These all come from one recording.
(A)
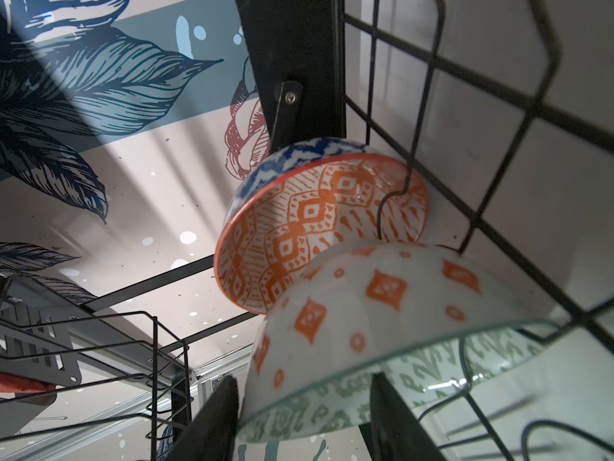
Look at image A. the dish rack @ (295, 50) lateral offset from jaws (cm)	0.2 left
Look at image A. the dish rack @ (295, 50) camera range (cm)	13.7
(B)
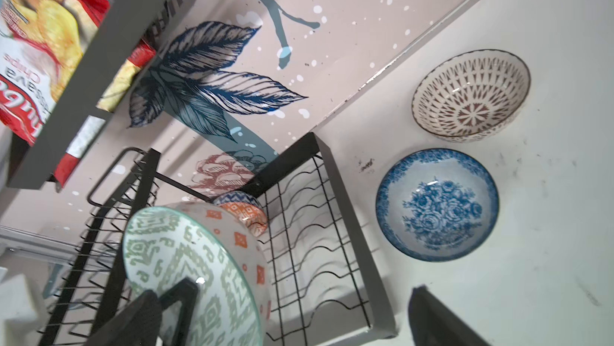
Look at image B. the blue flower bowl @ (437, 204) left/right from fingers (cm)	18.8 right
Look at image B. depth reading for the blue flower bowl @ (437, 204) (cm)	30.4
